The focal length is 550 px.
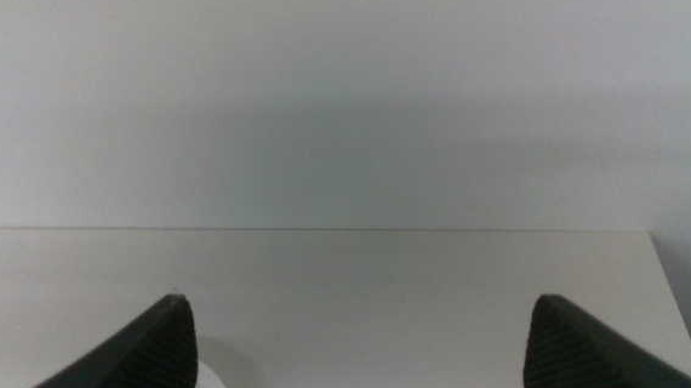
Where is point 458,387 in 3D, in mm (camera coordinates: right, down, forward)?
(99, 169, 486)

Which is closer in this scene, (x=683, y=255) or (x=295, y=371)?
(x=295, y=371)

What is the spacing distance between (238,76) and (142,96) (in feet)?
0.33

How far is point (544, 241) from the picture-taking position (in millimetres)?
602

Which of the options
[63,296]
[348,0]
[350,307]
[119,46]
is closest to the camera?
[348,0]

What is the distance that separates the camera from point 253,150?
55.8 centimetres

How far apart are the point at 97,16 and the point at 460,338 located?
43.6 cm

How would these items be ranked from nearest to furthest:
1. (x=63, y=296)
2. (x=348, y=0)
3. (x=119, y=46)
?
(x=348, y=0), (x=119, y=46), (x=63, y=296)

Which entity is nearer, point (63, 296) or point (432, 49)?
point (432, 49)

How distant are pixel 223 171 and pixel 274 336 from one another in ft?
0.59

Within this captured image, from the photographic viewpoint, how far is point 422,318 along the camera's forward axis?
0.54 meters

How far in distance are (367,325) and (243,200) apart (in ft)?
0.64

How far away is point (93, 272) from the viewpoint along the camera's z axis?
2.013ft

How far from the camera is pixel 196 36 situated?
0.48m

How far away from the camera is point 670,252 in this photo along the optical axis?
2.037ft

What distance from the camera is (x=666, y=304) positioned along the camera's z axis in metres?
0.53

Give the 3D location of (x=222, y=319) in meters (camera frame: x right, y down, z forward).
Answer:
(-0.126, 0.128, 0.555)

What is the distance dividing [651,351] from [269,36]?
1.430ft

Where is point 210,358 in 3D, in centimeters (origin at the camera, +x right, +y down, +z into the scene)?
(-13.0, 15.8, 52.3)

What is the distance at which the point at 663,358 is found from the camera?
0.49 metres

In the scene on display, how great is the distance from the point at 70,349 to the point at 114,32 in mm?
313

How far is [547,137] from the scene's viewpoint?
528mm

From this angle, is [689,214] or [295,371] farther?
[689,214]
